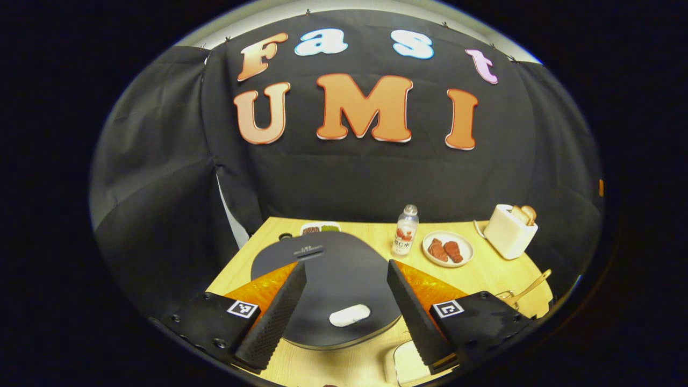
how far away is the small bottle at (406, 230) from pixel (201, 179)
~93.5 cm
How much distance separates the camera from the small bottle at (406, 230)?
~43.3 cm
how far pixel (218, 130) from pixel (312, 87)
~55.7 cm
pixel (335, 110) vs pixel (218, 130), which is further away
pixel (218, 130)
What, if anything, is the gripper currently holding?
Nothing; the gripper is empty.
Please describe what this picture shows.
A fisheye view shows an open two-fingered gripper over a pale wooden table bearing a dark rounded board, a bottle, a plate of food and a toaster, with large letters reading "Fast UMI" on a black curtain behind it.
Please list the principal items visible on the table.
A bottle, a plate of brown food, a white toaster with bread, a large dark rounded board and a small white oval object.
